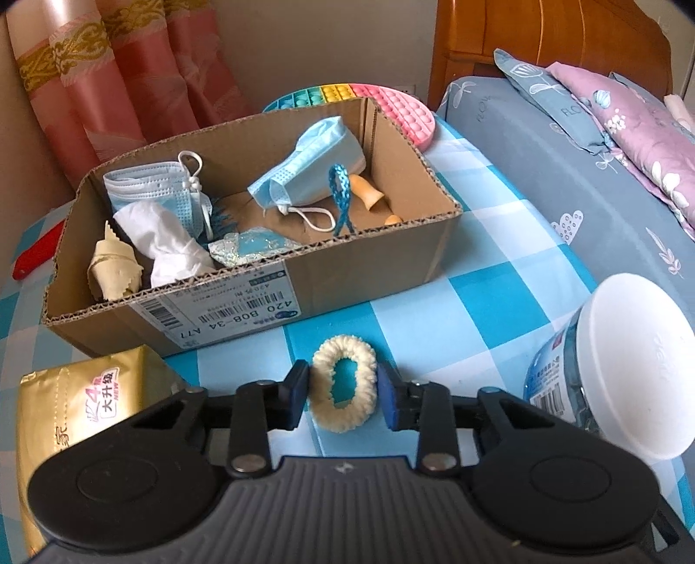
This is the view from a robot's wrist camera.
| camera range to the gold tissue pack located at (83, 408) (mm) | 96 |
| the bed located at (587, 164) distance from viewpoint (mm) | 508 |
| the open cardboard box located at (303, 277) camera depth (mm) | 152 |
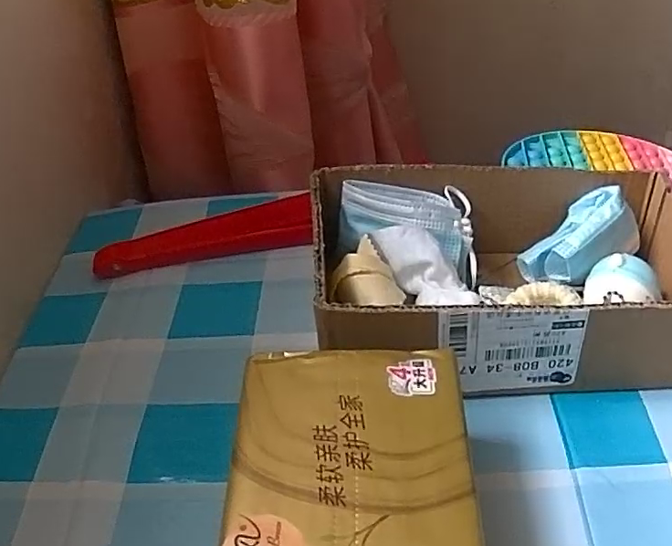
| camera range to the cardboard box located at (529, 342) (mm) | 328 |
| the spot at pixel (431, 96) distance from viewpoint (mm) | 1196 |
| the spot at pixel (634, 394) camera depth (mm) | 350 |
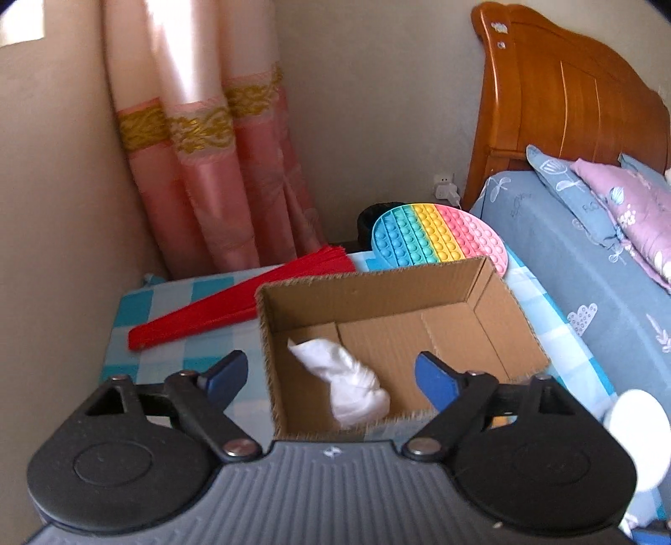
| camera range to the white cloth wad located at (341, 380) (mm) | 239 |
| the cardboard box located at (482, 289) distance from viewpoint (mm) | 301 |
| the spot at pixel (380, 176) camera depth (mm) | 1077 |
